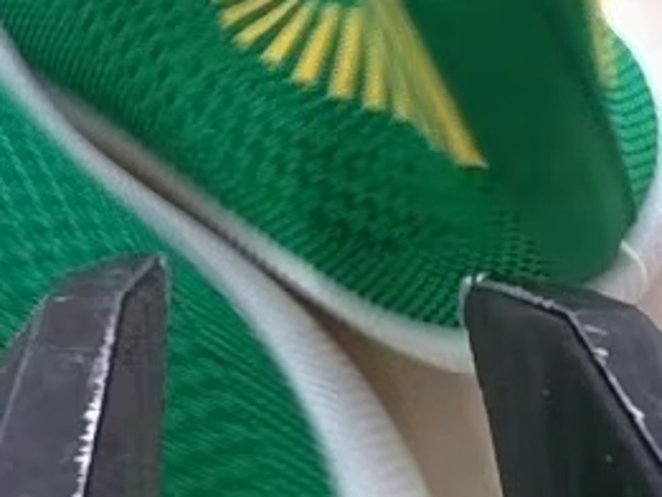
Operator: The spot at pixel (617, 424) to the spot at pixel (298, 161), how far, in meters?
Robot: Roughly 0.083 meters.
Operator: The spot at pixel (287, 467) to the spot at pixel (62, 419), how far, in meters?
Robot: Roughly 0.078 meters.
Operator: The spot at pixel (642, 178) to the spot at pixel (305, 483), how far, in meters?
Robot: Roughly 0.066 meters.
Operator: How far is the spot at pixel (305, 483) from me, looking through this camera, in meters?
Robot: 0.141 meters.
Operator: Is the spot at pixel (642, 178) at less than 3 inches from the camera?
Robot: no
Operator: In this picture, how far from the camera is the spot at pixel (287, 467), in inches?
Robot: Roughly 5.6 inches from the viewpoint.
